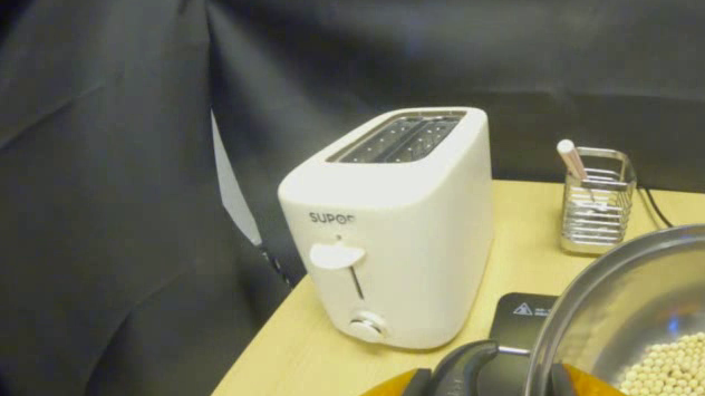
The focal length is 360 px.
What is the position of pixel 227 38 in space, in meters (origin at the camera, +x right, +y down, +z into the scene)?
(-0.261, -0.323, 0.576)

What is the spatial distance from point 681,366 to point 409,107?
19.70 inches

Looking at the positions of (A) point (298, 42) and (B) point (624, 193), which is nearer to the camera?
(B) point (624, 193)

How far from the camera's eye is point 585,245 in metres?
0.336

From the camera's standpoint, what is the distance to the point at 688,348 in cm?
13.2

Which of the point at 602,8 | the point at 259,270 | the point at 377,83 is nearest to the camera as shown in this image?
the point at 602,8

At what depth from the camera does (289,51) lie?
54.9 cm

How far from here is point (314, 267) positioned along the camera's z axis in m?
0.274

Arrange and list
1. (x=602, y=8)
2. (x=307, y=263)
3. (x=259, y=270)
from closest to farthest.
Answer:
(x=307, y=263) → (x=602, y=8) → (x=259, y=270)

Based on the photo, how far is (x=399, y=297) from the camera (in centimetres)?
25.6

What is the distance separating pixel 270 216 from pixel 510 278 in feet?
1.804

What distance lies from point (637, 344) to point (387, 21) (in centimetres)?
52.6

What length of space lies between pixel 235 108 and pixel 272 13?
206 millimetres

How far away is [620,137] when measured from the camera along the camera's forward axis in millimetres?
405

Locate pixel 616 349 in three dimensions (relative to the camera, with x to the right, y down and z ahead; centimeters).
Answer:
(15.1, 10.7, 15.2)

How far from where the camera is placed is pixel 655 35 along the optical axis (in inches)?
12.02

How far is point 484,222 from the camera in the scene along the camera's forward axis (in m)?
0.353

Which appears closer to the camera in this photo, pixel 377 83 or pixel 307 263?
pixel 307 263

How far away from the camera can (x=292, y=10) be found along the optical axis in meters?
0.512

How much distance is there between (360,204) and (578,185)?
249 mm

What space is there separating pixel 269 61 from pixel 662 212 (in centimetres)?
68.1

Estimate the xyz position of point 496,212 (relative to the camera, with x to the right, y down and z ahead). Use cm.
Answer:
(20.1, 2.3, 46.7)
